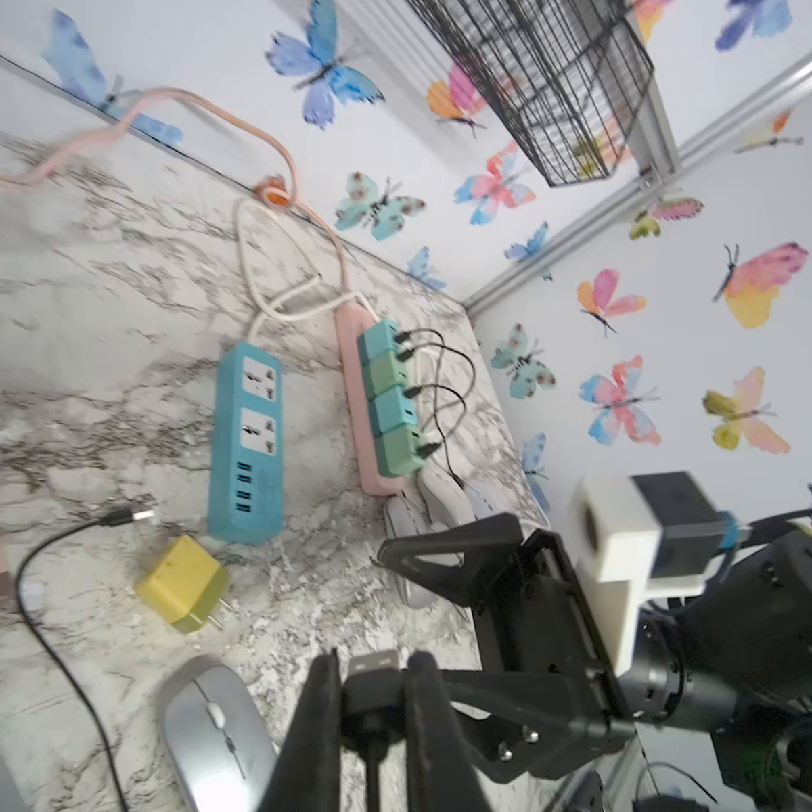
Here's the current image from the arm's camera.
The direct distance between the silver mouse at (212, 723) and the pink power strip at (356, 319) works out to 41.4 centimetres.
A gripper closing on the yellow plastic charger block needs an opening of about 4.6 centimetres.
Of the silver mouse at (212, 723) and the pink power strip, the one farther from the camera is the pink power strip.
